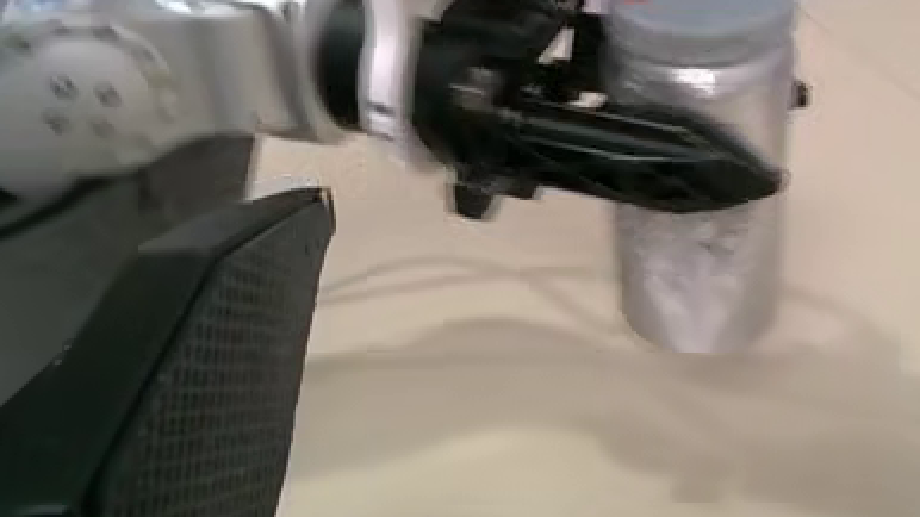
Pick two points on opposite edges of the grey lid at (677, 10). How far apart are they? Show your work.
Actual span ≈ 5.2 cm
Endpoints: (608, 10), (794, 10)
Span in the image = 794 - 608 = 186 px
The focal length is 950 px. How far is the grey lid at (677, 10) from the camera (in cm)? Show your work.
Depth = focal length · actual span / span in the image = 950 · 5.2 / 186 = 26.6 cm
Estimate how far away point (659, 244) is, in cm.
29.6
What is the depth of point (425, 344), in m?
0.391
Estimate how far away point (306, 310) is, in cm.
9.5
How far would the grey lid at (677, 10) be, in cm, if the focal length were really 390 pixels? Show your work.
Depth = focal length · actual span / span in the image = 390 · 5.2 / 186 = 10.9 cm
